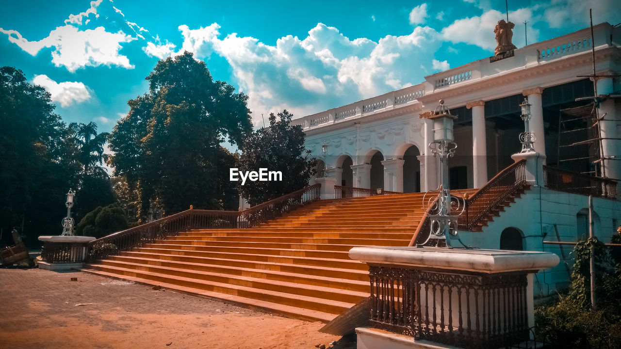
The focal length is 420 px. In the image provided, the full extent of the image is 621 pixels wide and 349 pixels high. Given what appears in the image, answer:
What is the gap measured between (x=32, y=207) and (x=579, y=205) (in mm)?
34227

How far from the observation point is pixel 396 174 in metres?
23.7

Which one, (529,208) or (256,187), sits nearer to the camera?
(529,208)

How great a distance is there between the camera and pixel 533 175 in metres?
12.4

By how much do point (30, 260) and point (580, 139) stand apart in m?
25.7

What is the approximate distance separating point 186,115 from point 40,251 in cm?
1356

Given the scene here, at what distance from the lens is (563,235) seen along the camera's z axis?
515 inches

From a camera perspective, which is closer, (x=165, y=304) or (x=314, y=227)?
(x=165, y=304)

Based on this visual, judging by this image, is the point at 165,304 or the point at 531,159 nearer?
the point at 165,304

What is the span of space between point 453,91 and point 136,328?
59.4 feet

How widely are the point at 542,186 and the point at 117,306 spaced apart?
1164 cm

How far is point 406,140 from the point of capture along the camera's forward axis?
76.0ft

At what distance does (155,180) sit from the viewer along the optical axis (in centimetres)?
2498

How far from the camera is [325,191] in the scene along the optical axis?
21.4 m

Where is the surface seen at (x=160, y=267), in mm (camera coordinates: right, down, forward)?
(-4860, 3017, 13734)

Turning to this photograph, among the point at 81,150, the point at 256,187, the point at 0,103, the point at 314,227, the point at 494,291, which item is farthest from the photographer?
the point at 81,150

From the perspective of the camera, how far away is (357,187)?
24.6 metres

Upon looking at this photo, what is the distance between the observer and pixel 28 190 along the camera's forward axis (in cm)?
2867

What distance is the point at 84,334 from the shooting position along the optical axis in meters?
6.17

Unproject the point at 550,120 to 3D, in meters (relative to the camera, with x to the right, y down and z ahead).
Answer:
(12.05, -2.72, 21.23)

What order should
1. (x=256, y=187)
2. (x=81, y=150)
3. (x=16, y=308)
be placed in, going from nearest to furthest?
1. (x=16, y=308)
2. (x=256, y=187)
3. (x=81, y=150)

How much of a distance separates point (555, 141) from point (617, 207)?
776 centimetres

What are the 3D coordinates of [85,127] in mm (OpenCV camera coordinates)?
(-22314, -4646, 41969)
